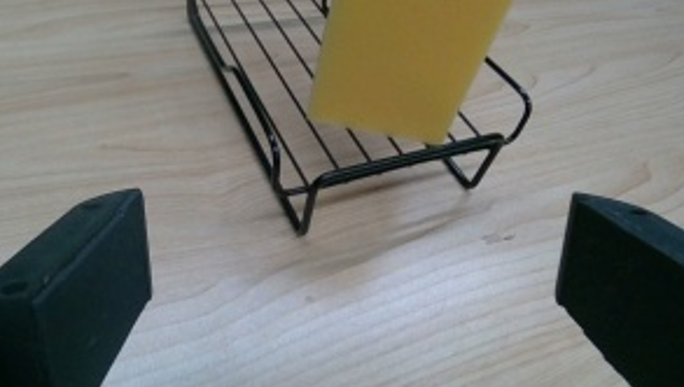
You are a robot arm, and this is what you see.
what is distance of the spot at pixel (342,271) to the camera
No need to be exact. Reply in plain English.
The distance from the camera to the spot at pixel (342,271) comes out to 24 centimetres.
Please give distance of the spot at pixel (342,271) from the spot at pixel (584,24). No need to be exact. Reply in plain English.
The spot at pixel (342,271) and the spot at pixel (584,24) sit about 36 centimetres from each other.
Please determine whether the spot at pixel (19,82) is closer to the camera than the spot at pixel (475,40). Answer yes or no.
No.
